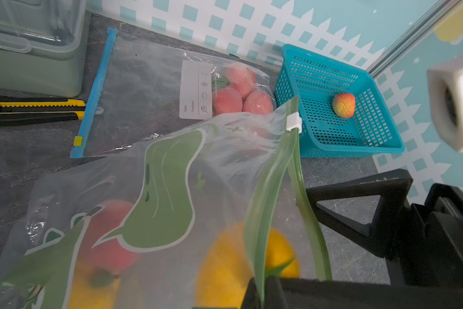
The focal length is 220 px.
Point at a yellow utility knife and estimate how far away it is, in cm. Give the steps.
Location: (14, 109)
Opposite edges: (15, 125), (16, 98)
Apparent size = sqrt((16 - 15)^2 + (125 - 98)^2) = 27 px
Actual size: about 3.6 cm
Depth = focal length * actual size / apparent size = 220 * 3.6 / 27 = 29.3 cm
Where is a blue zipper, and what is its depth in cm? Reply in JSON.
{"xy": [96, 88], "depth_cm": 35.9}
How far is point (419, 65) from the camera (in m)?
0.660
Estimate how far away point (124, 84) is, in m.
0.391
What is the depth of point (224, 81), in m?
0.434
